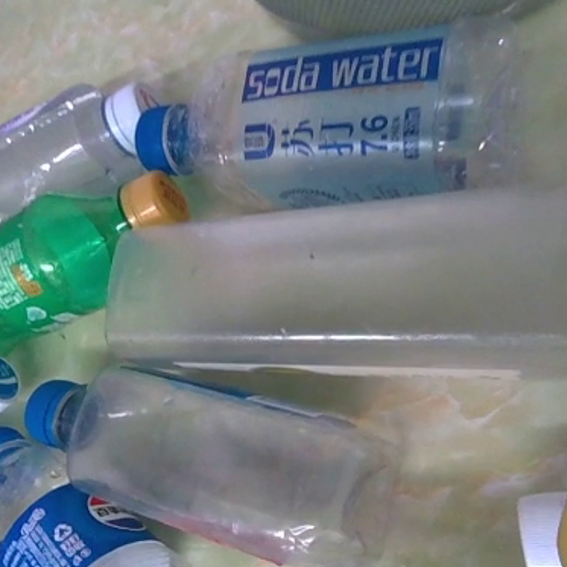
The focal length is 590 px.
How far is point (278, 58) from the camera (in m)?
0.223
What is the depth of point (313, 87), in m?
0.212
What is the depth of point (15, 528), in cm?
23.4
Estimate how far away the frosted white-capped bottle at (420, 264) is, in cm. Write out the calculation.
Physical size: about 5.5 cm
Edges: (420, 198), (420, 373)
Size in the image = 373 - 198 = 175 px
Distance from the camera = focal length * physical size / size in the image = 590 * 5.5 / 175 = 18.5 cm
